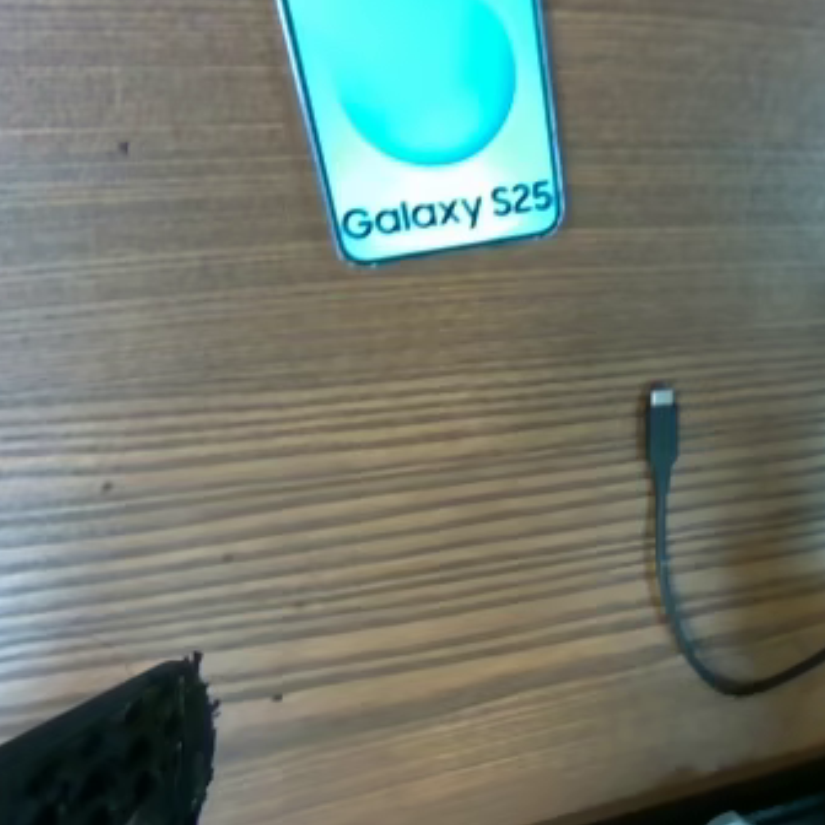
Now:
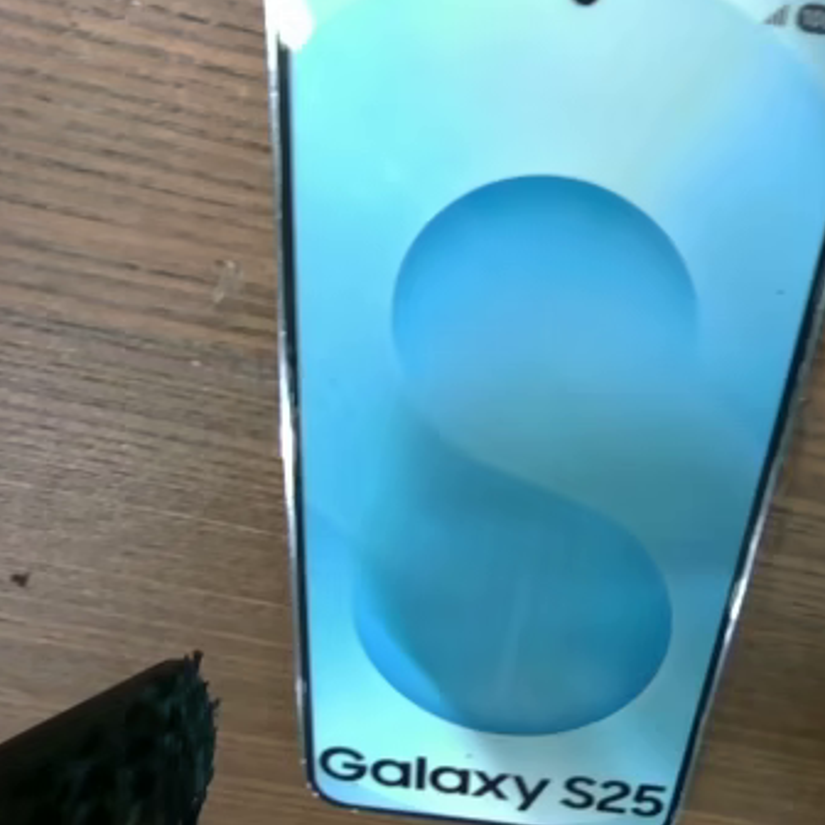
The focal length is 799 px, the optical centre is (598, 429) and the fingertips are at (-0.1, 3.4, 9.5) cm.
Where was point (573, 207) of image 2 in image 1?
out of view
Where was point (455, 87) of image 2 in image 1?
out of view
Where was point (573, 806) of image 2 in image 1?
[501, 214]
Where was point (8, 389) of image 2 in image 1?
out of view
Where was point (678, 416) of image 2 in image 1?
out of view
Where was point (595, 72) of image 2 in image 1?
out of view
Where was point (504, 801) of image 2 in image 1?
[460, 224]
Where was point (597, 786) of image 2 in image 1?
[510, 192]
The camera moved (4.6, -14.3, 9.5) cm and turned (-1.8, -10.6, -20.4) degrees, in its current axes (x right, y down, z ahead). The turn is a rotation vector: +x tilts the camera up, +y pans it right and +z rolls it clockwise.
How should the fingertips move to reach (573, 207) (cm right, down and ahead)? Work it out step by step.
In image 1: out of view, so can't triangulate
Depth by eye ≈ 9.9 cm
Right of the camera = (x - centre x) * depth / focal length = (573 - 598) * 9.9 / 799 = -0.3 cm
Down from the camera = (y - centre y) * depth / focal length = (207 - 429) * 9.9 / 799 = -2.8 cm
From the fingertips = (right, down, depth) - fingertips = (-0.3, -2.8, 9.9) - (-0.1, 3.4, 9.5) = (-0.2, -6.2, 0.4) cm
Between the fingers? no
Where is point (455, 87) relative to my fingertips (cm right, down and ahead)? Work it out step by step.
In image 1: out of view, so can't triangulate
Depth by eye ≈ 9.3 cm
Right of the camera = (x - centre x) * depth / focal length = (455 - 598) * 9.3 / 799 = -1.7 cm
Down from the camera = (y - centre y) * depth / focal length = (87 - 429) * 9.3 / 799 = -4.0 cm
From the fingertips = (right, down, depth) - fingertips = (-1.7, -4.0, 9.3) - (-0.1, 3.4, 9.5) = (-1.6, -7.4, -0.2) cm
Between the fingers? no
